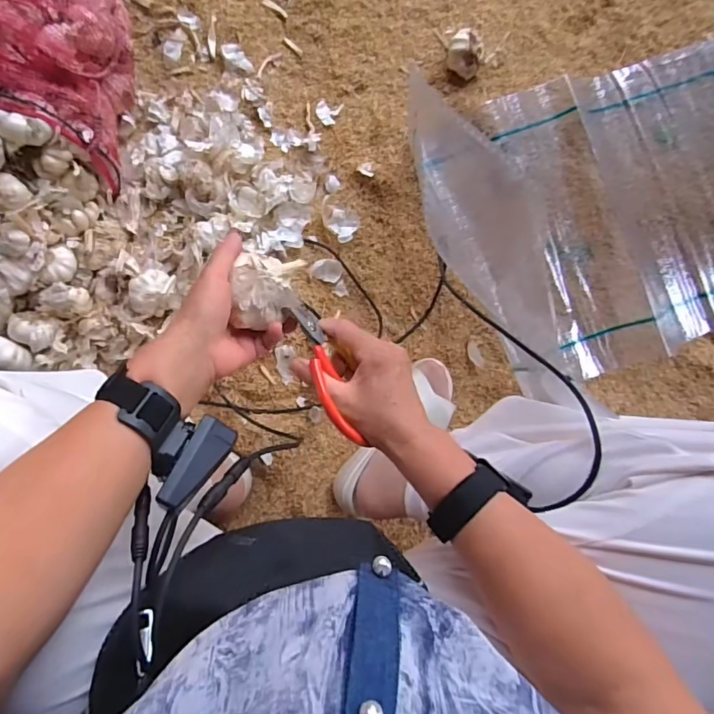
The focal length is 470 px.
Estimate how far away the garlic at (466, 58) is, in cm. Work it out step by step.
Edges: (469, 27), (463, 82)
Real size ≈ 8.1 cm
Apparent size = √((469 − 463)² + (82 − 27)²) = 55 px
Depth = focal length × real size ÷ apparent size = 470 × 8.1 ÷ 55 = 69.2 cm
